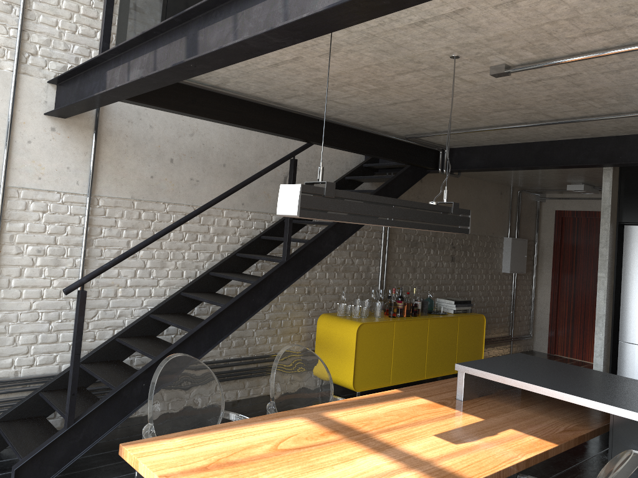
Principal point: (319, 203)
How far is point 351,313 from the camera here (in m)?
5.53

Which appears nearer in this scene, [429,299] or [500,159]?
[500,159]

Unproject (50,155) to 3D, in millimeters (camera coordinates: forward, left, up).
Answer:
(3935, 1919, 342)

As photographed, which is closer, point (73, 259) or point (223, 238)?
point (73, 259)

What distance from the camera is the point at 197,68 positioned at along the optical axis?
2.43 metres

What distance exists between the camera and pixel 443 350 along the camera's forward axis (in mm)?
6010

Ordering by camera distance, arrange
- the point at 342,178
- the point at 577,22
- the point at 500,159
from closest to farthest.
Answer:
the point at 577,22, the point at 500,159, the point at 342,178

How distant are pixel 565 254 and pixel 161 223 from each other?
6479 millimetres

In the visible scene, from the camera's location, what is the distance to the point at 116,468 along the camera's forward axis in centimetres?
346

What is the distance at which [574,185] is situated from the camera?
7081 mm

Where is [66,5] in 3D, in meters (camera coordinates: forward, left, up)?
(3.99, 1.83, 1.43)

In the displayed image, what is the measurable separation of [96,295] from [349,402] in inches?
91.1

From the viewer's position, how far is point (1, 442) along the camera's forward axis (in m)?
3.55

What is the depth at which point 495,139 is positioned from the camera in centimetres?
466

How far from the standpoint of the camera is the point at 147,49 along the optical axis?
9.23 feet

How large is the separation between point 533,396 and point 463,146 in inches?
100

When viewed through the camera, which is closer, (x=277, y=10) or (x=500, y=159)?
(x=277, y=10)

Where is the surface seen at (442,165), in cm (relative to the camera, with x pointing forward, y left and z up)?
(530, -118, 37)

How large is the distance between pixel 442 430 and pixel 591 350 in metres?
6.65

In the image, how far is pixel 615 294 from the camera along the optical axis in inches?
201

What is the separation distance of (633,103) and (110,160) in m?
3.58

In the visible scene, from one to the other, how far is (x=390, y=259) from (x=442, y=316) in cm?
87

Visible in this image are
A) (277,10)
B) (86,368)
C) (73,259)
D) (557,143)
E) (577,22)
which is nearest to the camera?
(277,10)
